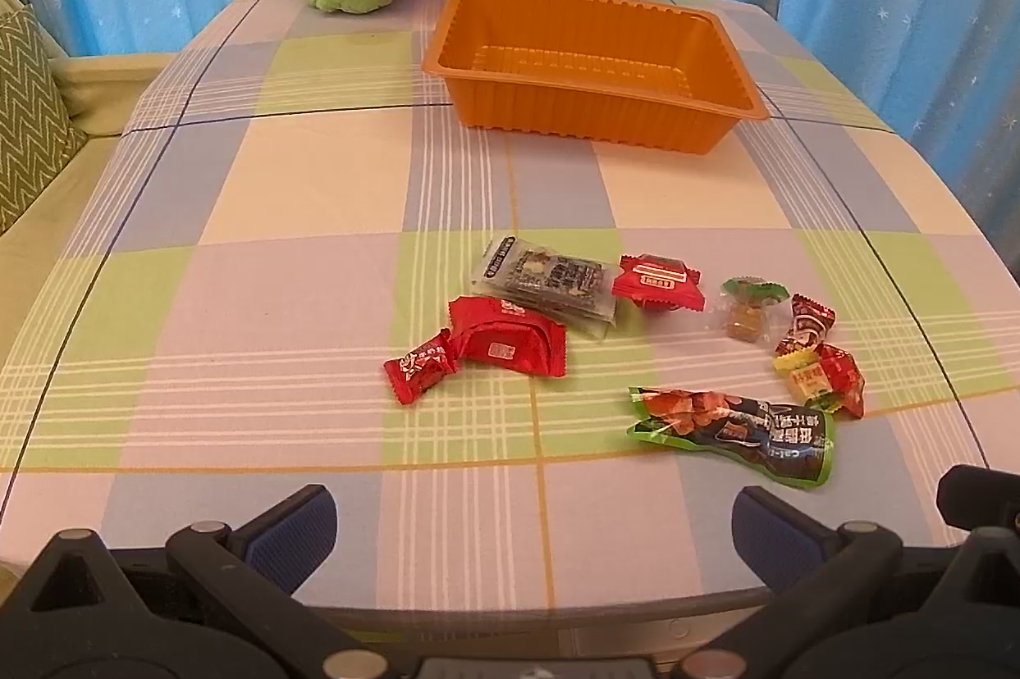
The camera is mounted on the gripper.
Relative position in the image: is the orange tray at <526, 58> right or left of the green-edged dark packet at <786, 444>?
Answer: left
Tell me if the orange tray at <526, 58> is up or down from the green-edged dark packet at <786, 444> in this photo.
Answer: up
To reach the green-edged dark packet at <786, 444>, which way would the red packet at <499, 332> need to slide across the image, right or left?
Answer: right
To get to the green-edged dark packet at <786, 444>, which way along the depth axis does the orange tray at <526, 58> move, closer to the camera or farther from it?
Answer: closer
